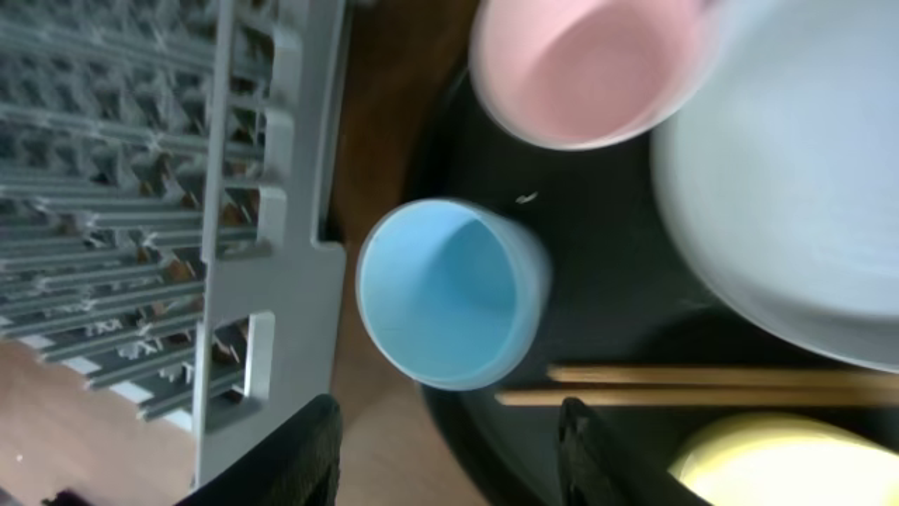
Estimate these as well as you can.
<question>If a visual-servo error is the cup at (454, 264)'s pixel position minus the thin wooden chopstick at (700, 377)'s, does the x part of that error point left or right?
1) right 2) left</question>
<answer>2)</answer>
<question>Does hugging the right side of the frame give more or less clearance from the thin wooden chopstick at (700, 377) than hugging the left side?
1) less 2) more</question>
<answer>1)</answer>
